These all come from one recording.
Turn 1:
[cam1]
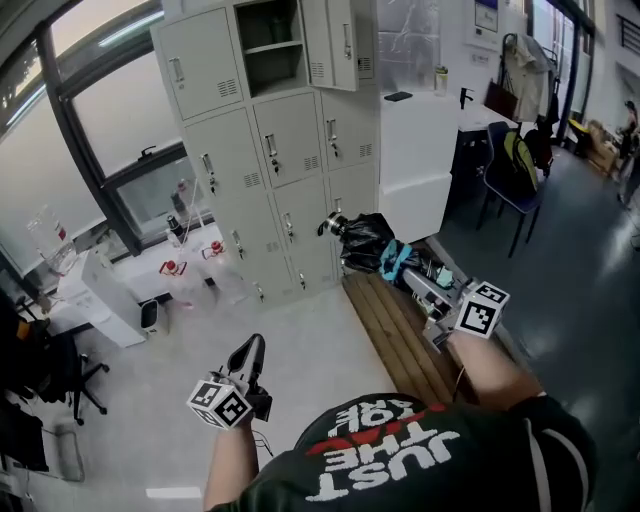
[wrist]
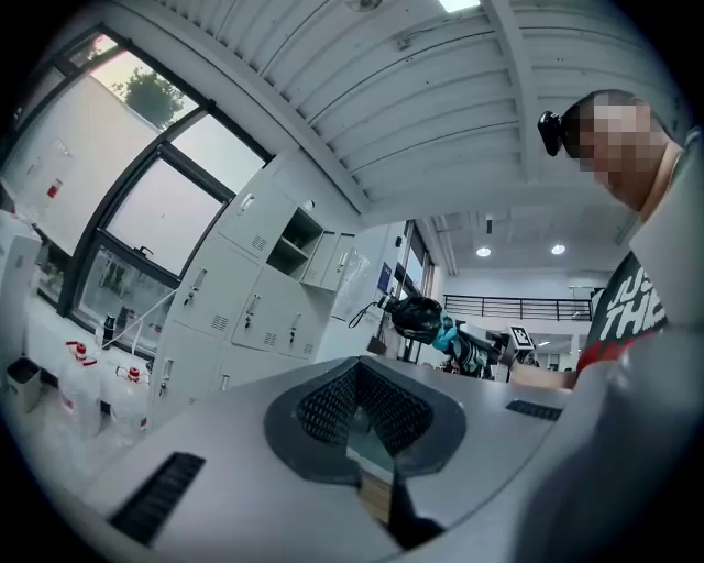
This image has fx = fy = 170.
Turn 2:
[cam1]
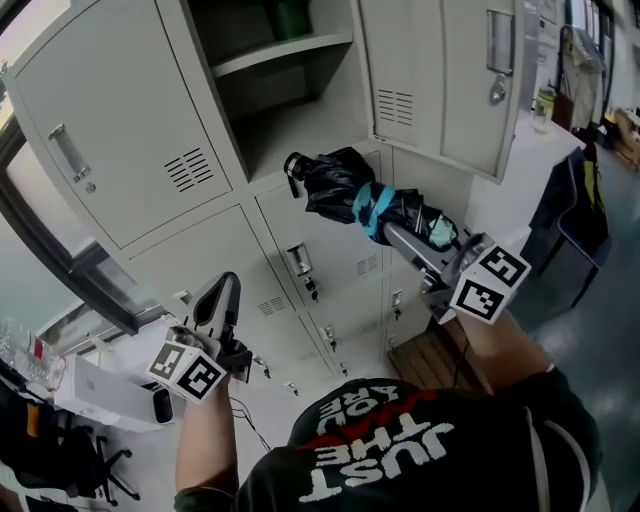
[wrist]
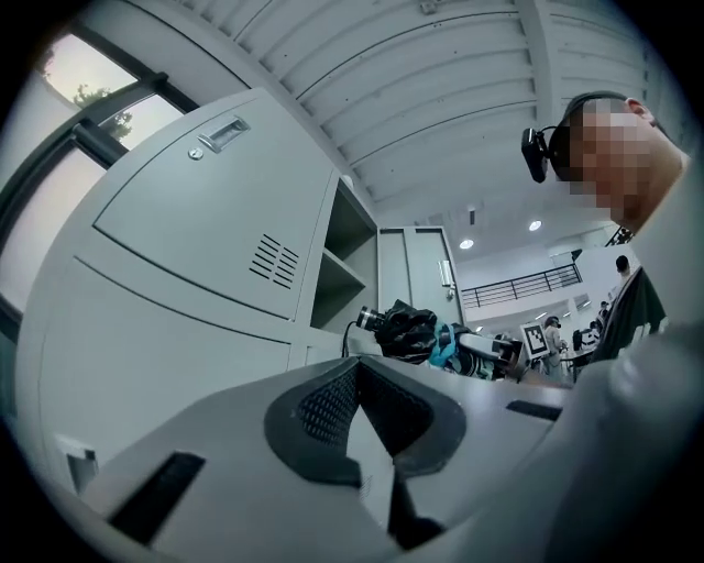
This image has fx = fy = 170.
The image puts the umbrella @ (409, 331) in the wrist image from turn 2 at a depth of 0.9 feet.
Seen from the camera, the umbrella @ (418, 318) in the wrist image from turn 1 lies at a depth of 1.1 feet.
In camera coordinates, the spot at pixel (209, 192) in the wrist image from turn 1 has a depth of 3.5 feet.
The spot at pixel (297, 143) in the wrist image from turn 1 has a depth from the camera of 4.6 feet.
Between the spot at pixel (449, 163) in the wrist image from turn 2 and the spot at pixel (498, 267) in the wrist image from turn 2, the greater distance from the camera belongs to the spot at pixel (498, 267) in the wrist image from turn 2.
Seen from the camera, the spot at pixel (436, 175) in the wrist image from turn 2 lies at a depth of 4.6 feet.
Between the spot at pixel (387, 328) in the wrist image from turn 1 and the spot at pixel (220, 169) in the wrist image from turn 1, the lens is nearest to the spot at pixel (220, 169) in the wrist image from turn 1.
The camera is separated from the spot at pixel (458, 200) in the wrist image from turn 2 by 4.4 feet.
